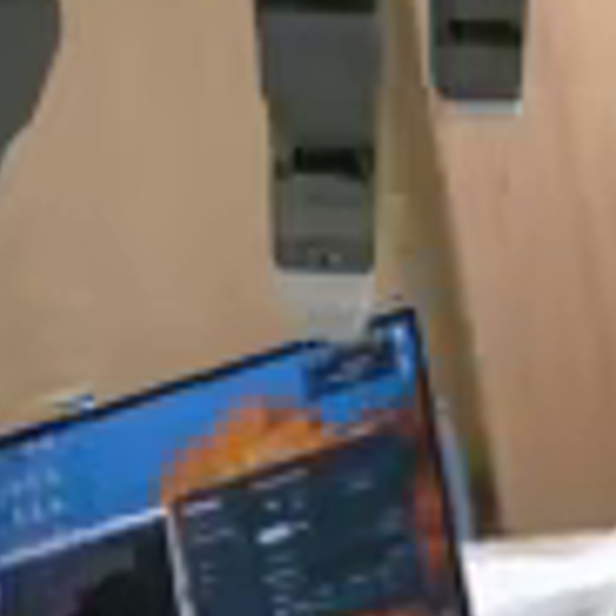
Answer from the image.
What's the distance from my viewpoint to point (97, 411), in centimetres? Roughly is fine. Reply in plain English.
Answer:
The range from the camera to point (97, 411) is 112 centimetres.
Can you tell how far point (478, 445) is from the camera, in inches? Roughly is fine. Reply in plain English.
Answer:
In this image, the depth of point (478, 445) is roughly 111 inches.
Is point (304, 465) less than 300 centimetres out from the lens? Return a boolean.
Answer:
true
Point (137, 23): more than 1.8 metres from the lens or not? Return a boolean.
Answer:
true
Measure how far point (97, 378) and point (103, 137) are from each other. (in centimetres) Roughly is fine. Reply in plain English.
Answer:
distance from point (97, 378) to point (103, 137) is roughly 54 centimetres
